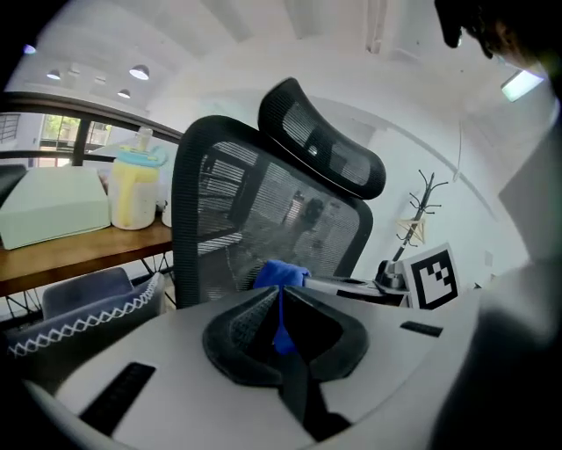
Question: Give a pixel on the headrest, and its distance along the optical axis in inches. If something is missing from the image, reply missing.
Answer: (325,145), 10.5 inches

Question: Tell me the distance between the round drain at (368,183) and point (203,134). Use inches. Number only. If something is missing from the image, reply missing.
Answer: missing

